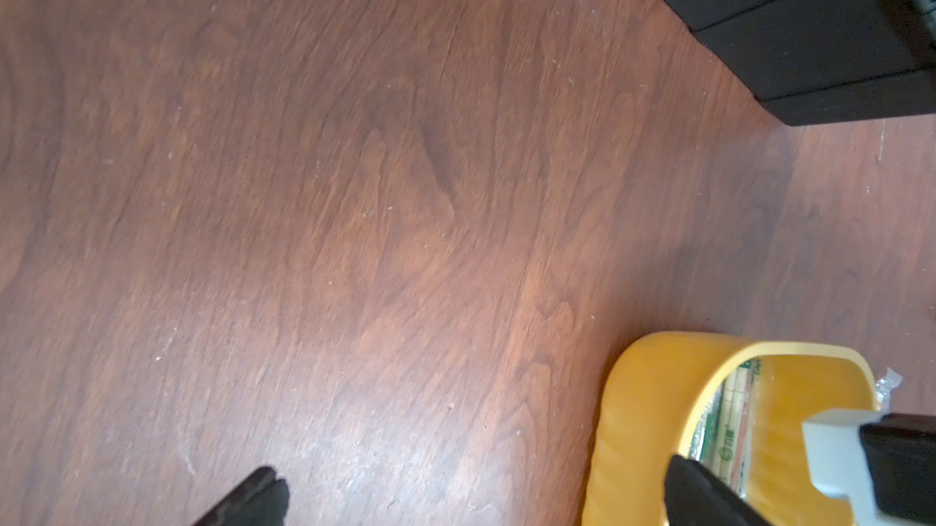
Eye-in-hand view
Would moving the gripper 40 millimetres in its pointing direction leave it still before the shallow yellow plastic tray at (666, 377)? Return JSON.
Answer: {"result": true}
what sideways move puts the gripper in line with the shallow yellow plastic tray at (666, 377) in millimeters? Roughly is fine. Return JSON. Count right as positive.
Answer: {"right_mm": 89}
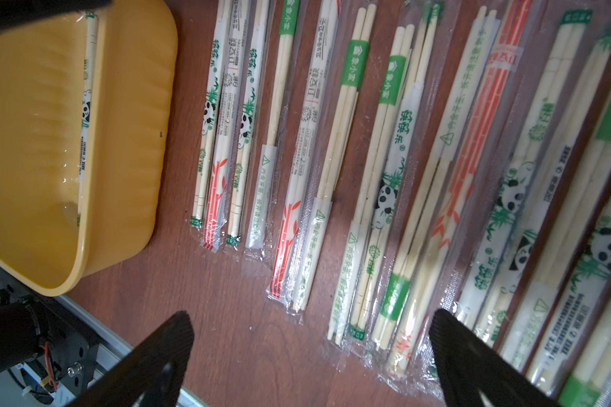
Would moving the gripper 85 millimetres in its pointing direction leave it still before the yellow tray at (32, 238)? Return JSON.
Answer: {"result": true}
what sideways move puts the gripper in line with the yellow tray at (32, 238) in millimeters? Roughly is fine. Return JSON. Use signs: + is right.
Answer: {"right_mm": -264}
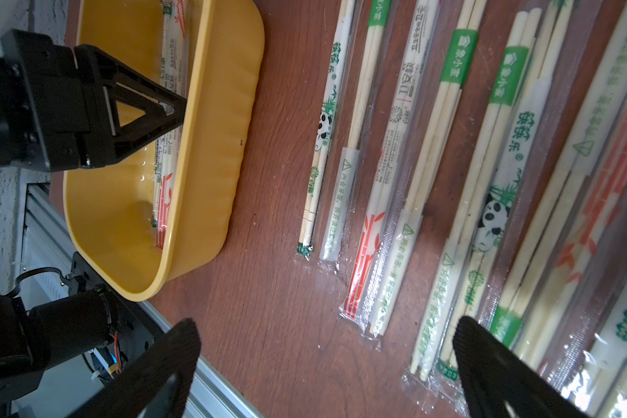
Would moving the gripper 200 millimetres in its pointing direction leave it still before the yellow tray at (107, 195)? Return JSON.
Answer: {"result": false}
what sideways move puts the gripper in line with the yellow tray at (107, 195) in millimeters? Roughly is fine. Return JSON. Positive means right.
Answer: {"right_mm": -228}
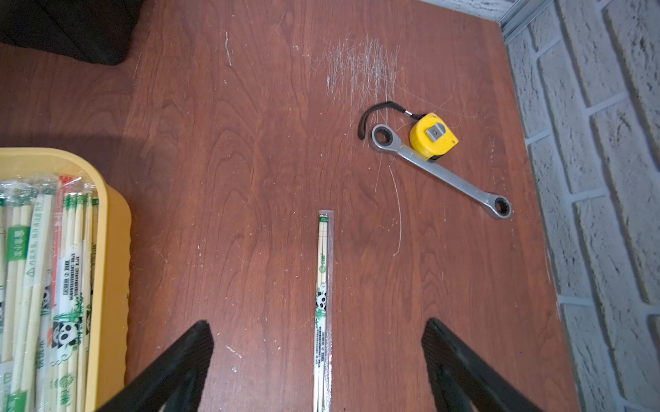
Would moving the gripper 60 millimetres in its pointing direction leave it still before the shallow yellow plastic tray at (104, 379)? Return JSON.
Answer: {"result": false}
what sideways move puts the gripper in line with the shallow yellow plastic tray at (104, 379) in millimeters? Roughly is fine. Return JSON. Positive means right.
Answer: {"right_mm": -165}
